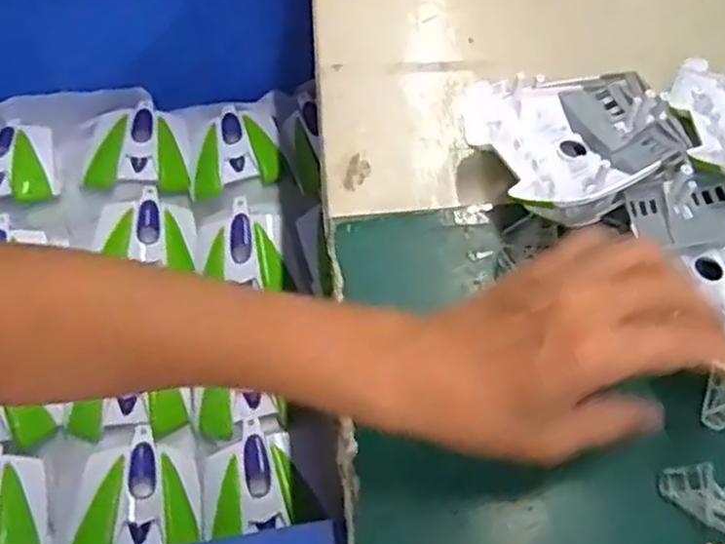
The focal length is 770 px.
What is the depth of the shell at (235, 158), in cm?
74.0
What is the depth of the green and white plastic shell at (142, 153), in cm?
74.6
